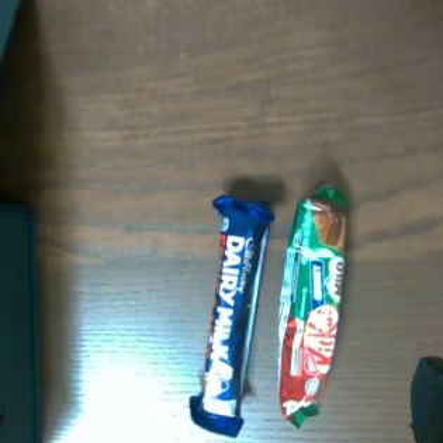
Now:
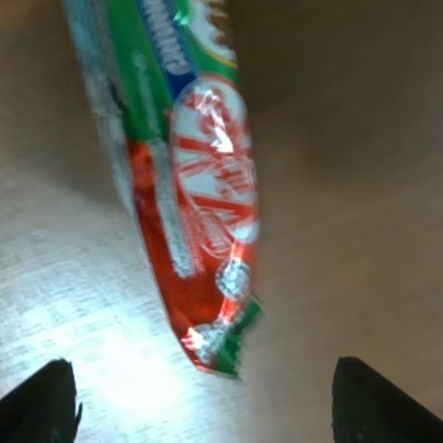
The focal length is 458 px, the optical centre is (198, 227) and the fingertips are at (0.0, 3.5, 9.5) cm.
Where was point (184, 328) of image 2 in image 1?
[285, 399]
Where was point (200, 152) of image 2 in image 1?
[315, 330]
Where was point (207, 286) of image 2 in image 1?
[301, 385]
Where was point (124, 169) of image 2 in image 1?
[284, 325]
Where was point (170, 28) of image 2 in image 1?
[320, 284]
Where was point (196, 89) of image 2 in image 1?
[323, 308]
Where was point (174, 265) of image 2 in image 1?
[290, 370]
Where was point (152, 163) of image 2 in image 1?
[296, 327]
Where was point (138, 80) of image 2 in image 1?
[302, 297]
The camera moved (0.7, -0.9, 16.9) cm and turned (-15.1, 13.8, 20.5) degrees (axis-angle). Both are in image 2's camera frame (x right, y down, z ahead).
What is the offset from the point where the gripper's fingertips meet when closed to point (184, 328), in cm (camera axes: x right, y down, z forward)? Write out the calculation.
In image 1: (285, 399)
Lens distortion: small
Without the rotation = (285, 399) rotated by (15.1, -13.8, -20.5) degrees = (203, 252)
Disparity in y = 252 - 328 = -76 px
Pixels from centre = 252 - 227 = 25 px
Depth = (focal length * move down - pixels from centre * move ahead) / disparity = (458 * (-0.9) - 25 * 16.9) / (-76) = (-412.2 - 422.5) / (-76) = -834.7 / (-76) = 11.0 cm
Right of the camera = (x - centre x) * depth / focal length = (184 - 198) * 11.0 / 458 = -0.3 cm
Down from the camera = (y - centre y) * depth / focal length = (328 - 227) * 11.0 / 458 = 2.4 cm
Offset = (right, down, depth) - fingertips = (-0.3, 2.4, 11.0) - (0.0, 3.5, 9.5) = (-0.3, -1.1, 1.5) cm
Is that point where the fingertips would close? no
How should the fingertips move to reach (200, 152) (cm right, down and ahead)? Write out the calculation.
In image 1: (315, 330)
Lens distortion: small, but the shift is too small to rely on once the turn is undone
Depth ~ 10.3 cm
Right of the camera = (x - centre x) * depth / focal length = (200 - 198) * 10.3 / 458 = 0.0 cm
Down from the camera = (y - centre y) * depth / focal length = (152 - 227) * 10.3 / 458 = -1.7 cm
Offset = (right, down, depth) - fingertips = (0.0, -1.7, 10.3) - (0.0, 3.5, 9.5) = (0.0, -5.2, 0.8) cm
Is that point where the fingertips would close? no
